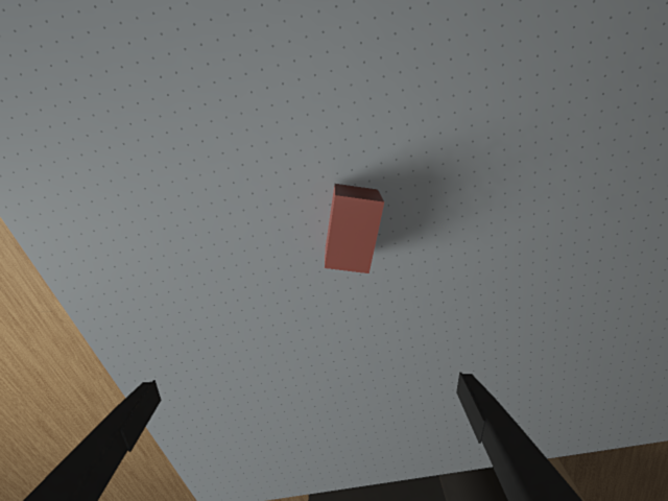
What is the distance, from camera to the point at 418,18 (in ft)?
0.556

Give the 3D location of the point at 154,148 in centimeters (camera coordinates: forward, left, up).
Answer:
(19.5, 10.6, 6.0)

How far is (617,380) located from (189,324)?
35.2 centimetres

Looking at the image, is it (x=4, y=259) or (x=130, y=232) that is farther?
(x=4, y=259)

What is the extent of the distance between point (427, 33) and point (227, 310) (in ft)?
0.706

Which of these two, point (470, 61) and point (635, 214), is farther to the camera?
point (635, 214)

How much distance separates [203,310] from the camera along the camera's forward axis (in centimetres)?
24.4

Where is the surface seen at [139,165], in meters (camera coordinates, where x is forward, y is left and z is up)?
(0.199, 0.118, 0.051)

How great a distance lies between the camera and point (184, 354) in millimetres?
261

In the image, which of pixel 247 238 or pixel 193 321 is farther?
pixel 193 321

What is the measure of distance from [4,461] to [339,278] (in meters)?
2.189

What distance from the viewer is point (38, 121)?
18.9 centimetres

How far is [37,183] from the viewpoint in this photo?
20.3 centimetres

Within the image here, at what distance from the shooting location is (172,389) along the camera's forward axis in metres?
0.277

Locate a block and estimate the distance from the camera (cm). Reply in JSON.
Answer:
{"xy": [353, 228], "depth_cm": 18.7}

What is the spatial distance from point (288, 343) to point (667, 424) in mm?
351

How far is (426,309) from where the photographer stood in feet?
0.803

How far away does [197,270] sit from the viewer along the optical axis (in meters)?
0.230
